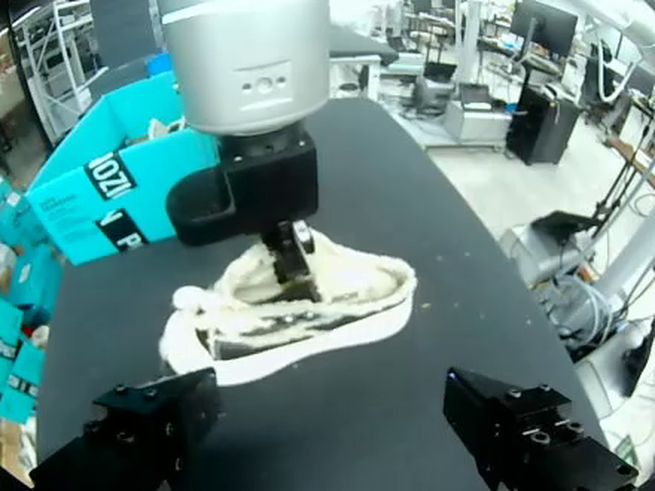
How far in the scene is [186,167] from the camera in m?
0.357

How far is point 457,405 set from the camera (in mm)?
89

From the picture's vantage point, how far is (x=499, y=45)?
175.4cm

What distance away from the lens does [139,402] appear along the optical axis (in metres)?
0.064

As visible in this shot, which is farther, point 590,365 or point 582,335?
point 582,335

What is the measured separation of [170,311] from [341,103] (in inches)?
24.64

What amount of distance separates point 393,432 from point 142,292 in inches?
13.74

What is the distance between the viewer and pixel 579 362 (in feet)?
2.314

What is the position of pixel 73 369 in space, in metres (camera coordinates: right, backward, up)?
(-0.329, -0.283, -0.153)

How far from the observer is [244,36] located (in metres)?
0.119

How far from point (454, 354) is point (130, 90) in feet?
2.598

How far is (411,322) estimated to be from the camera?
333 mm

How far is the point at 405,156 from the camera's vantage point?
559 mm

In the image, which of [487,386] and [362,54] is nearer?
[487,386]

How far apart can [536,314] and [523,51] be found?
2171 millimetres

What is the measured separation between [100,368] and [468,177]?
1915 mm

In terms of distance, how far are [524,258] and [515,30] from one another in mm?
1755

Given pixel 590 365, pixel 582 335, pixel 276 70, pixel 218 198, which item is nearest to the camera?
pixel 276 70

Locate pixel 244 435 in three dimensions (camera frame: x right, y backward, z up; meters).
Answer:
(-0.080, -0.253, -0.179)

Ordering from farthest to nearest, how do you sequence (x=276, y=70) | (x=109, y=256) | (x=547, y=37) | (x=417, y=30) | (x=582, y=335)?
(x=417, y=30)
(x=547, y=37)
(x=582, y=335)
(x=109, y=256)
(x=276, y=70)

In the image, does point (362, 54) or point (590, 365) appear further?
point (362, 54)

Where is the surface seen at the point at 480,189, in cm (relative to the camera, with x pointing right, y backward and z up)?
(88.2, -166.0, 33.4)

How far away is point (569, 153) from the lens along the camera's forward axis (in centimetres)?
210.6
